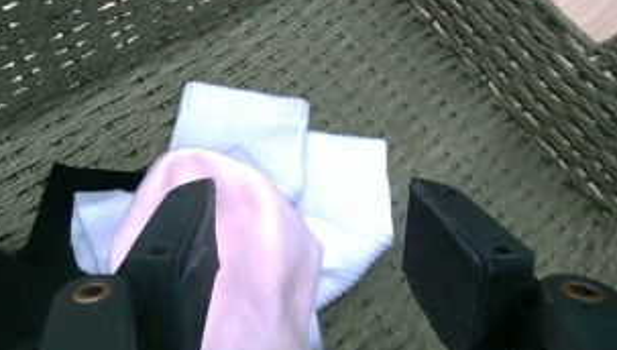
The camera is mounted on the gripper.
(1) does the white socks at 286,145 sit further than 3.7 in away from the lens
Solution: yes
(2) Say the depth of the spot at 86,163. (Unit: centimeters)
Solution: 21.2 cm
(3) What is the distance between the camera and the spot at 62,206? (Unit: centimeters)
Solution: 18.9 cm
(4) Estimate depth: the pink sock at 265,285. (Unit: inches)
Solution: 6.2 in
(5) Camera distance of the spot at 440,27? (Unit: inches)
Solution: 12.3 in
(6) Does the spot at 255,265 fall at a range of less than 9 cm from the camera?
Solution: no
